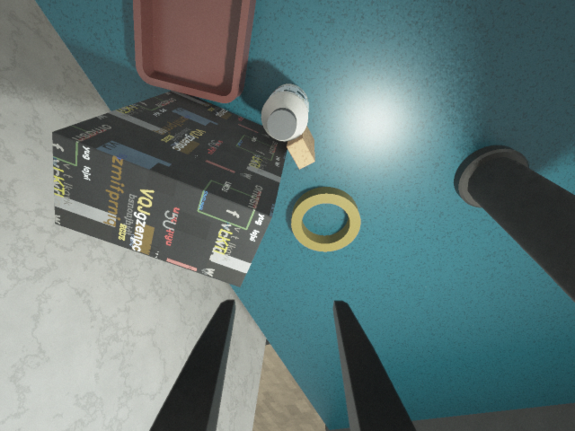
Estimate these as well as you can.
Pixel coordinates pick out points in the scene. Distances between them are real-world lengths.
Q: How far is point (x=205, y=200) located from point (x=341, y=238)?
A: 11 in
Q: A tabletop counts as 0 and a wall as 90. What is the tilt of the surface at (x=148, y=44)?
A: 89 degrees
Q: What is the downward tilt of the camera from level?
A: 59 degrees
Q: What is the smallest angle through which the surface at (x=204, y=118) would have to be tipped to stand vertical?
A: 0 degrees
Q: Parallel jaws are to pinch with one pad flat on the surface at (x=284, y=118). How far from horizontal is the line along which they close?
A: 90 degrees
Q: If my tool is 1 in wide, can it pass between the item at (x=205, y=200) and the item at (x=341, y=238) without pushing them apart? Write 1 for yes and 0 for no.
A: 1
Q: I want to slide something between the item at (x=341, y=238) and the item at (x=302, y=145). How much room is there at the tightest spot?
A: 3 in
